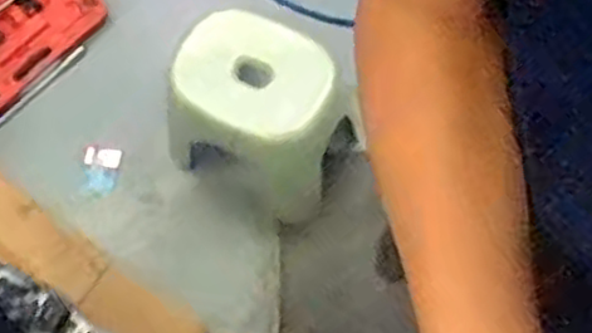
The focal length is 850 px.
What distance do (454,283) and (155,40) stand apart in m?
1.543

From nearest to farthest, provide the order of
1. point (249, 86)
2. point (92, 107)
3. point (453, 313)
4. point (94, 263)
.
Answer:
point (453, 313), point (249, 86), point (94, 263), point (92, 107)

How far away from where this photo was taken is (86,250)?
163.4 cm

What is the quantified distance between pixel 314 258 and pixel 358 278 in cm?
9.1

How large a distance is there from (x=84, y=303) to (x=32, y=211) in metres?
0.267

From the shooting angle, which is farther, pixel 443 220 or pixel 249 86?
pixel 249 86

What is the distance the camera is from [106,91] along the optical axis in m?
1.825

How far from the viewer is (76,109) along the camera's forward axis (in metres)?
1.787

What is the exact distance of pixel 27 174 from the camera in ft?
5.628

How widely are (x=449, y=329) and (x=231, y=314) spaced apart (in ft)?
3.782

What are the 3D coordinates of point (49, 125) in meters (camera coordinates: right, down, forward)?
(-0.517, -0.087, 1.759)

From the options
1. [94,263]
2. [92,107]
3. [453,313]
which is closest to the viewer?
[453,313]

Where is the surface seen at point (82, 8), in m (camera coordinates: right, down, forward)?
(-0.469, -0.348, 1.844)

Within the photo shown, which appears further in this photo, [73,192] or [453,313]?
[73,192]

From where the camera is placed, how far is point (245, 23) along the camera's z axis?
1.486 meters

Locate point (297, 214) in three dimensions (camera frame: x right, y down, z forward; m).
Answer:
(0.002, 0.092, 1.635)

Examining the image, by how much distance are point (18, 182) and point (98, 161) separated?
17.8cm

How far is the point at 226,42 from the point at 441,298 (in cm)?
108.7

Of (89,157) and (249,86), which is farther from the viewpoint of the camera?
(89,157)

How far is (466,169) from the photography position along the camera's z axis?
0.446 m

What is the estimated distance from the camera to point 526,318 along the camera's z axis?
0.435 meters

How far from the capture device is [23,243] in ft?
5.430

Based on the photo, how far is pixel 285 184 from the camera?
1641 mm
